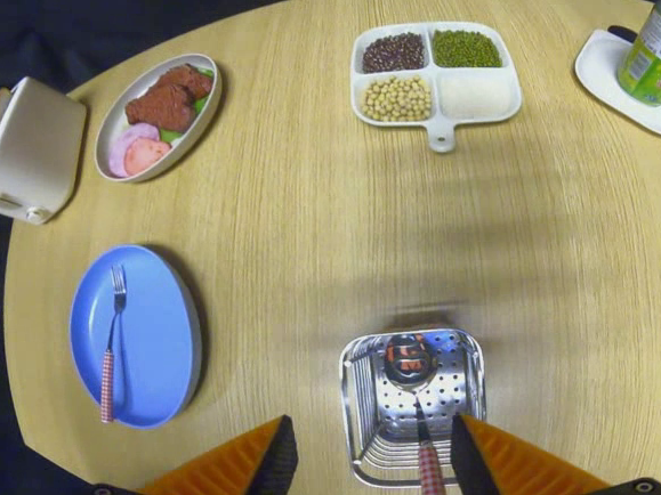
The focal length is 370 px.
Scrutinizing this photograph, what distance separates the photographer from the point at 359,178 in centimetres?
32.0

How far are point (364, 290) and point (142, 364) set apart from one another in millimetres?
255

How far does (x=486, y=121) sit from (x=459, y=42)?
121 mm

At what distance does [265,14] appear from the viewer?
0.434 m

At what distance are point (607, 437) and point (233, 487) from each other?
11.37 inches

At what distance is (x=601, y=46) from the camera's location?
0.266 meters

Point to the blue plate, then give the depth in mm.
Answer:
(161, 334), 339 mm

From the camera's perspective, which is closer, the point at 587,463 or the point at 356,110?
the point at 587,463

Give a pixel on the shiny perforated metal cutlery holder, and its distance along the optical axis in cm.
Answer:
(381, 420), 24.6 cm

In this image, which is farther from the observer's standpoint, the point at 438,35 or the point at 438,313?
the point at 438,35

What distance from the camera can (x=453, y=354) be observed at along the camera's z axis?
9.81 inches

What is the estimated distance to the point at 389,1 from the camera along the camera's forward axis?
1.220ft

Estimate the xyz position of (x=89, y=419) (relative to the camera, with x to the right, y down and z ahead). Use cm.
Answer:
(-33.3, 24.8, 37.1)

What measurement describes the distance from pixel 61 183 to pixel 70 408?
36.2 cm

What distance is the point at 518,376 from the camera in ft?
0.784

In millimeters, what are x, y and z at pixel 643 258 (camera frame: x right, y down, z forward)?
(252, 4, 226)

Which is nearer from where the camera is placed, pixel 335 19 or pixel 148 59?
pixel 335 19

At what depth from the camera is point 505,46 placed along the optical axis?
28.6 centimetres

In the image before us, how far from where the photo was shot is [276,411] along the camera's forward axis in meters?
0.294
